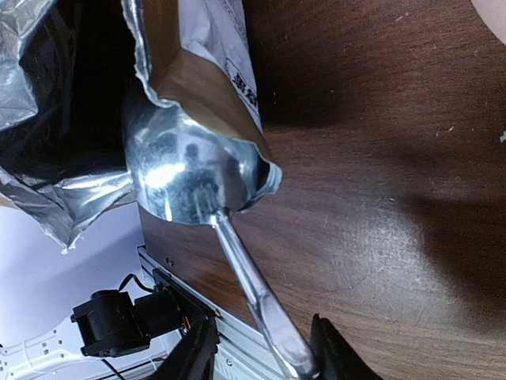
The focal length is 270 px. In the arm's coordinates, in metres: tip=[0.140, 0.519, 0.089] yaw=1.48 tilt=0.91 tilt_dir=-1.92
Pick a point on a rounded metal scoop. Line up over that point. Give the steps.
Rounded metal scoop: pixel (194, 174)
Where the gripper would land: (362, 268)
Offset right in the image ≈ -0.021 m
Offset up in the image ≈ 0.059 m
Image right, in the arm's axes = (cos(yaw), sin(yaw)) = (cos(1.48), sin(1.48)) = (0.091, 0.996)
Image up, in the arm's axes = (-sin(yaw), cos(yaw)) = (-0.996, 0.091)
Move = offset right × image right + offset up × image up = -0.021 × (0.091, 0.996) + 0.059 × (-0.996, 0.091) = (-0.061, -0.016) m
Target = tip + move = (0.140, 0.519) + (-0.061, -0.016) = (0.079, 0.503) m
Distance to move = √((-0.061)² + (-0.016)²) = 0.063 m
Lined up already (within 0.02 m)? 0.063 ≥ 0.02, so no
